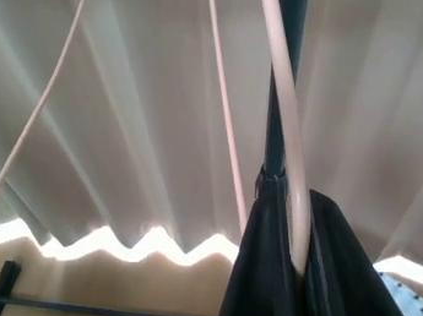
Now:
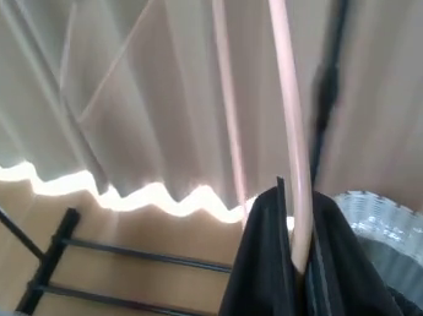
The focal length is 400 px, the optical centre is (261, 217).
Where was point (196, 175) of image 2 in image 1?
[147, 216]
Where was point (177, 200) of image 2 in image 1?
[127, 245]
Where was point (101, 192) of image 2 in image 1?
[40, 242]
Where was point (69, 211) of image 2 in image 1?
[7, 264]
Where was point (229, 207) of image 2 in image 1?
[186, 250]
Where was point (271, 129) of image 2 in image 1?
[225, 170]
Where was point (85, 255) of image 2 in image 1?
[27, 315]
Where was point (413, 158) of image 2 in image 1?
[378, 197]
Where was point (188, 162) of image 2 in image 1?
[135, 202]
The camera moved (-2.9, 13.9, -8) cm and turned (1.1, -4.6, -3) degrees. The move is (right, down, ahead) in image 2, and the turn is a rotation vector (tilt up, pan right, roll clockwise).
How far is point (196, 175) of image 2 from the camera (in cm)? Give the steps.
Match in image 1: (147, 216)
Lens distortion: small
Corrected for the turn = (147, 216) rotated by (-1.1, 4.6, 3) degrees = (181, 219)
Shift in y = 219 - 175 = 44 px
Pixels from centre = 219 - 217 = 2 px
Depth = (focal length * move down - pixels from centre * move ahead) / shift = (400 * 13.9 - 2 * (-8)) / 44 = (5560 - (-16)) / 44 = 5576 / 44 = 126.7 cm
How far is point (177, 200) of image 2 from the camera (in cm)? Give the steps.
Match in image 1: (127, 245)
Lens distortion: small
Corrected for the turn = (127, 245) rotated by (-1.1, 4.6, 3) degrees = (160, 246)
Shift in y = 246 - 200 = 46 px
Pixels from centre = 246 - 217 = 29 px
Depth = (focal length * move down - pixels from centre * move ahead) / shift = (400 * 13.9 - 29 * (-8)) / 46 = (5560 - (-232)) / 46 = 5792 / 46 = 125.9 cm
